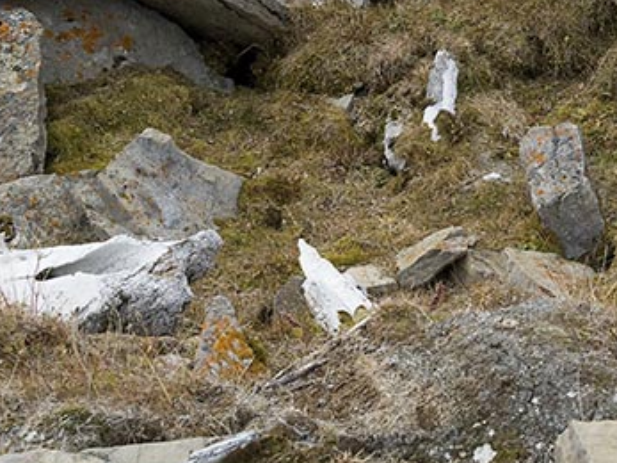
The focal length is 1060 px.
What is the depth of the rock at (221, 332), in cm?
407.8
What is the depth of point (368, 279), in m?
5.273
